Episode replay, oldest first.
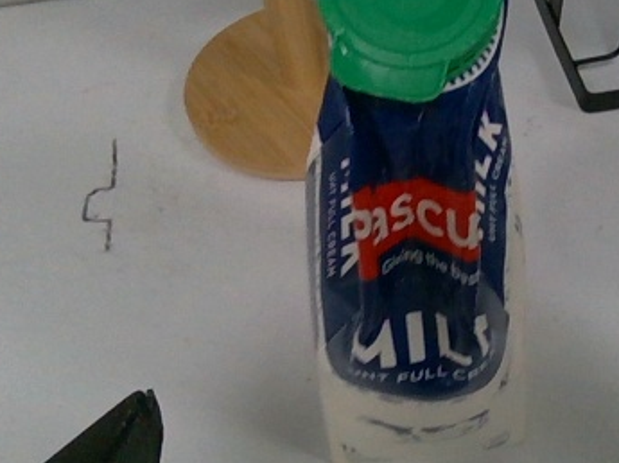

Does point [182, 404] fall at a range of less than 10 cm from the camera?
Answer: No.
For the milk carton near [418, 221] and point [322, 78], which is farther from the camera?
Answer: Point [322, 78].
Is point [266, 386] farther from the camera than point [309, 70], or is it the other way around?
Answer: Point [309, 70].
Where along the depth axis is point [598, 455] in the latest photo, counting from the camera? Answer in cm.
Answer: ~25.5 cm.
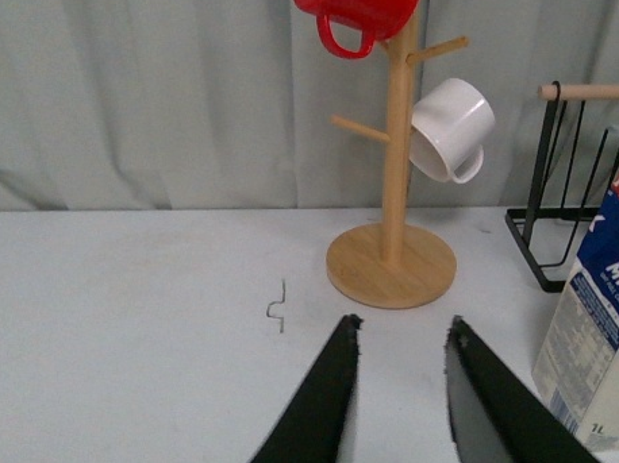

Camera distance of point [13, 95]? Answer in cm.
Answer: ~53.1 cm.
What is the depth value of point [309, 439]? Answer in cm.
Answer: ~7.0 cm.
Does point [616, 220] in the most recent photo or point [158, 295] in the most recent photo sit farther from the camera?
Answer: Point [158, 295] in the most recent photo.
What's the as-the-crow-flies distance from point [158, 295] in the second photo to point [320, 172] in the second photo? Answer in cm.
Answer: ~20.5 cm.
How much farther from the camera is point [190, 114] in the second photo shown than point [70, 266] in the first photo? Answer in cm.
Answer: 18.5 cm.
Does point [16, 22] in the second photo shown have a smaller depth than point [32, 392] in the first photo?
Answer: No.
